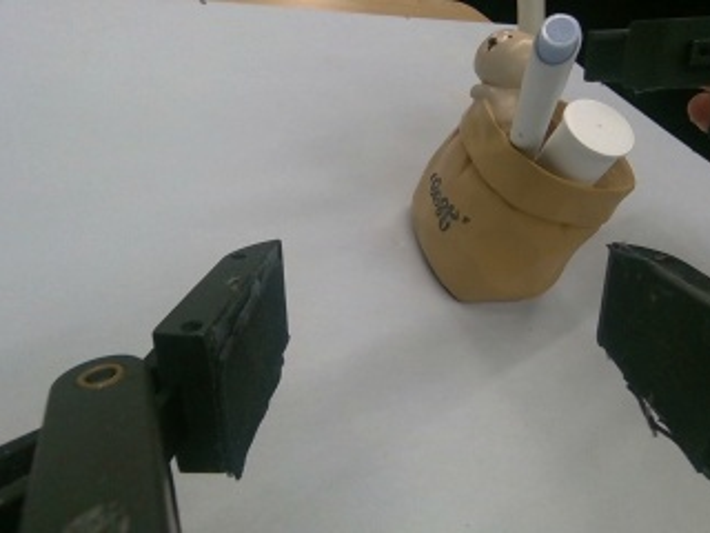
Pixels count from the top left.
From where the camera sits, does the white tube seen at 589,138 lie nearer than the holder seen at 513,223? yes
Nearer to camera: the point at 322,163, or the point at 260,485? the point at 260,485
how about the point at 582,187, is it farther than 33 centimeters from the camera no
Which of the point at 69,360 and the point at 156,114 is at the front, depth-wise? the point at 69,360
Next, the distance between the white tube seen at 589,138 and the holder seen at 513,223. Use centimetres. 4.2 centimeters
